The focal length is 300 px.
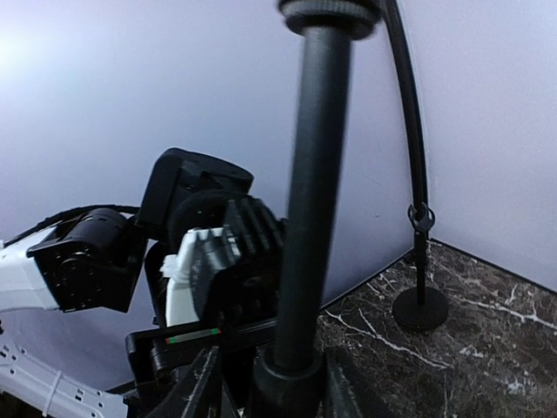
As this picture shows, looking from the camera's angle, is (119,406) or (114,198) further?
(114,198)

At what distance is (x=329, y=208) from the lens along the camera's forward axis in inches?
2.51

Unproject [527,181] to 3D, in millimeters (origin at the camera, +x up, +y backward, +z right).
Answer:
(55, -430, 503)

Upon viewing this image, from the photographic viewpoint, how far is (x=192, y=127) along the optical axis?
0.458 m

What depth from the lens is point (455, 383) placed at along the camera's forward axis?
1.151ft

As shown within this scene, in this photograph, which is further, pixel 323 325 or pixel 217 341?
pixel 323 325

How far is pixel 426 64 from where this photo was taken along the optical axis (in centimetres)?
55.0

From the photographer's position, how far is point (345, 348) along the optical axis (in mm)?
495

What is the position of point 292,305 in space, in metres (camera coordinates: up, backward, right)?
(-0.023, -0.071, 0.006)

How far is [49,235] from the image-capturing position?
18.4 centimetres

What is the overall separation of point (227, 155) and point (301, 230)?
44.6 cm

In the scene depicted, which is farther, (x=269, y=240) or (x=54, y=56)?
(x=54, y=56)

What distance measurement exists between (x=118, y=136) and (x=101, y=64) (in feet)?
0.391

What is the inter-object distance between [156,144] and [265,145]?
0.189 m

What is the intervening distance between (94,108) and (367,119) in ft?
1.740

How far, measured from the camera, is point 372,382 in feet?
1.351

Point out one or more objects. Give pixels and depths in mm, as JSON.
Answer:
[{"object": "thin stand", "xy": [419, 305], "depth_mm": 507}]

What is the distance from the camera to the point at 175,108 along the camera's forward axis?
439 mm
